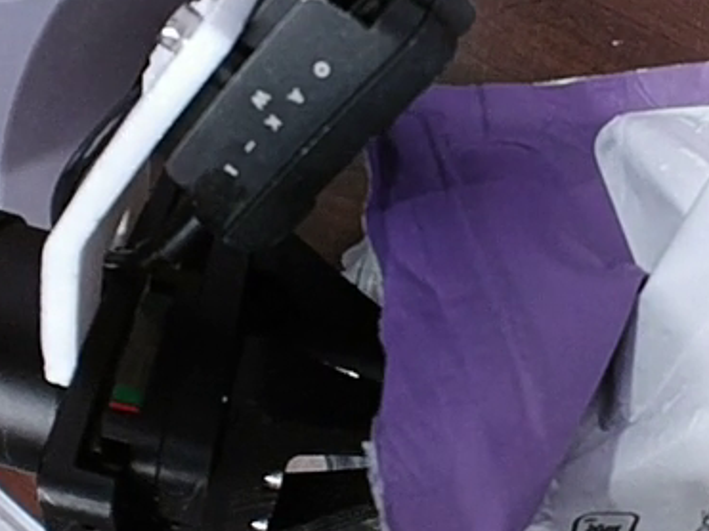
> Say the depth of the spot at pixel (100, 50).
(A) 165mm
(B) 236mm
B
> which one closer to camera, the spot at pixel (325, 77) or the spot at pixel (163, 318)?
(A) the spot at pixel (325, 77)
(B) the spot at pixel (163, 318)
A
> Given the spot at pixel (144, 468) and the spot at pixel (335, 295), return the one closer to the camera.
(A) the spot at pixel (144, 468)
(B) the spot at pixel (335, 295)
A
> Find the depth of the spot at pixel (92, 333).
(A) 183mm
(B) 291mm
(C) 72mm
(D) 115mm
D
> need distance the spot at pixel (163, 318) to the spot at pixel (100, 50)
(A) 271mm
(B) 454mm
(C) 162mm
C
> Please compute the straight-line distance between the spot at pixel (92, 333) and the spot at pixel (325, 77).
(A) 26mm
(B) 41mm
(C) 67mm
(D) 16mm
C
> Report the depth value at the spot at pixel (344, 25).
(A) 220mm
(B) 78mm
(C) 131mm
B
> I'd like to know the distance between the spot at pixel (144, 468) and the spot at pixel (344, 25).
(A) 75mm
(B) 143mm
A
